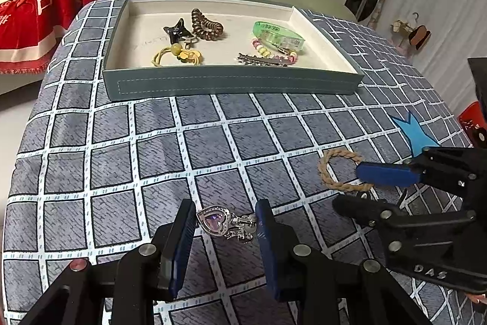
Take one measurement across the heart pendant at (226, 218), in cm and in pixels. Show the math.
True size ≈ 1.9 cm
Edges: (223, 237), (228, 209)
Size in pixels = √((228 - 223)² + (237 - 209)²) = 28 px
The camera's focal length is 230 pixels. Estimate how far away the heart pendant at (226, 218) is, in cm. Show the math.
Distance = focal length × true size / size in pixels = 230 × 1.9 / 28 = 15.6 cm
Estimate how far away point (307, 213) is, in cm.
16.3
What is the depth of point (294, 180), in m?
0.179
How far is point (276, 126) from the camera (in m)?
0.211
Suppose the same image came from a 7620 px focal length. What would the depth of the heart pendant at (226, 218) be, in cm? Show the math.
Distance = focal length × true size / size in pixels = 7620 × 1.9 / 28 = 517.1 cm
